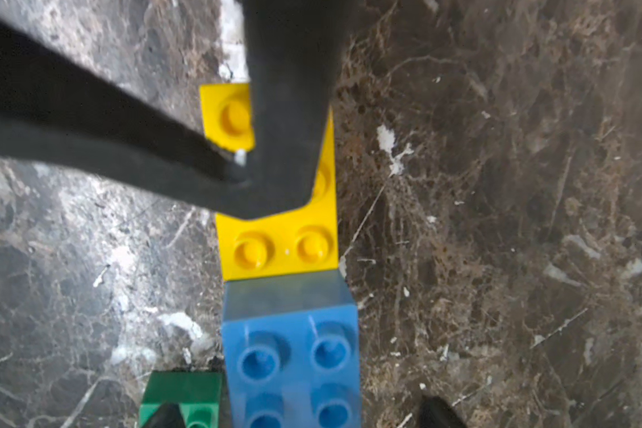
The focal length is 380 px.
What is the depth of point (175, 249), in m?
0.16
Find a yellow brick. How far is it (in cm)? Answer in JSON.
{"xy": [289, 242], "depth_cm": 10.1}
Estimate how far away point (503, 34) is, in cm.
15.4
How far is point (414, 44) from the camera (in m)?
0.15
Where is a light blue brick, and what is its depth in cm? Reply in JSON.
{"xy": [289, 318], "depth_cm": 8.7}
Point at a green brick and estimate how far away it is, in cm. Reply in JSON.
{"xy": [191, 389], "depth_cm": 16.4}
